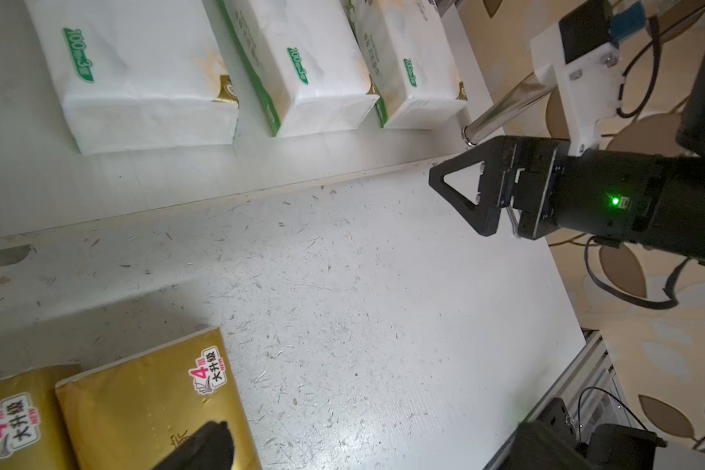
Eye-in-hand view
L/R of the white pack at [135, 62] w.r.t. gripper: left
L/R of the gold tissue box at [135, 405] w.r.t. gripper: left
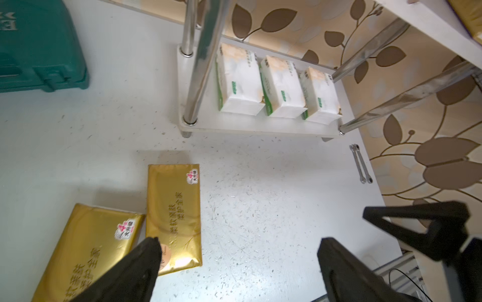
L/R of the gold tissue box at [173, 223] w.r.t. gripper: left
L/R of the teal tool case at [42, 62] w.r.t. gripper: left
